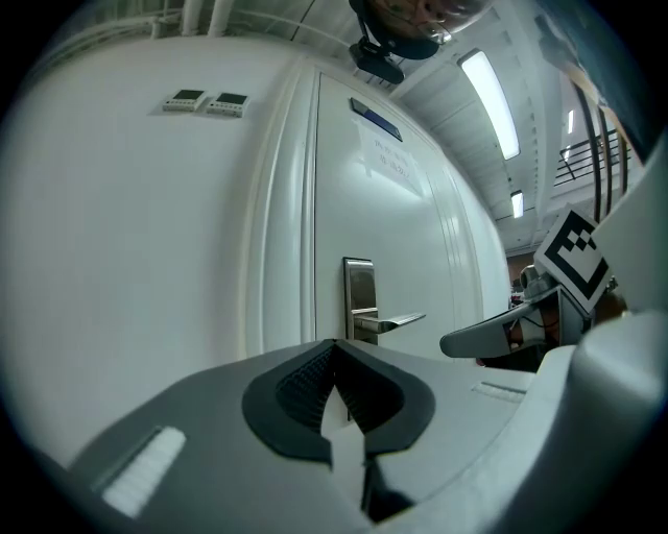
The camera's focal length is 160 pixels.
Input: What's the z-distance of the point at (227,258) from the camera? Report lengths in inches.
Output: Maybe 7.6 in.
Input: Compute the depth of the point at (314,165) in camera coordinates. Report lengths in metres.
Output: Approximately 0.302 m.
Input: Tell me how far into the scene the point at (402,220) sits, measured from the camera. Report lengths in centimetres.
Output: About 41.9 cm.
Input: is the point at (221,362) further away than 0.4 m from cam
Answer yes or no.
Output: No.
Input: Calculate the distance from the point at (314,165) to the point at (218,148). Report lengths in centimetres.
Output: Looks like 19.0 cm.
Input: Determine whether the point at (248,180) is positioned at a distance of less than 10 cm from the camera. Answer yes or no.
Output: No.
